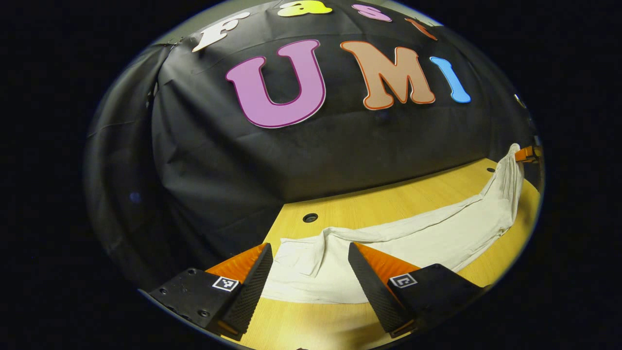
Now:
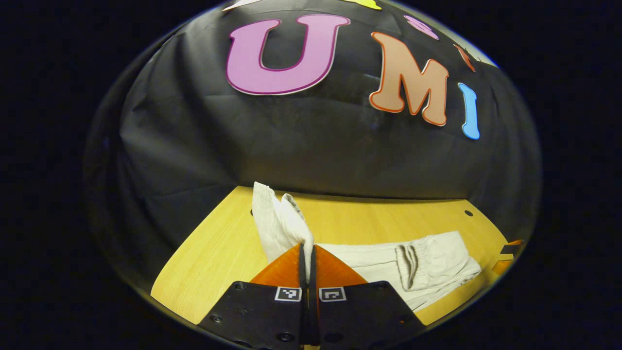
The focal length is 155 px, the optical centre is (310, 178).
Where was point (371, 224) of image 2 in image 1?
[406, 203]
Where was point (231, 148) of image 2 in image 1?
[272, 174]
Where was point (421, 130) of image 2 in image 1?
[416, 112]
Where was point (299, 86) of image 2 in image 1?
[309, 111]
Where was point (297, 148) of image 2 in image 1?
[325, 159]
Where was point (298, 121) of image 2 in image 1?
[318, 139]
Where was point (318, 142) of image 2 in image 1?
[340, 150]
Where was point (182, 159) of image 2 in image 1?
[231, 193]
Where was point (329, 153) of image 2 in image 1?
[351, 156]
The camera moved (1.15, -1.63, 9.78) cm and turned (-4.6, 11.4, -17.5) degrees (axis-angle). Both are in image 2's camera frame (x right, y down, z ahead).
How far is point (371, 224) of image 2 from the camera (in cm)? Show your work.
Match in image 1: (406, 203)
Lens distortion: too large to triangulate
Depth by eye ≈ 39.8 cm
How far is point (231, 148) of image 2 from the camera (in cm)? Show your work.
Match in image 1: (272, 174)
Lens distortion: too large to triangulate
Depth by eye ≈ 41.4 cm
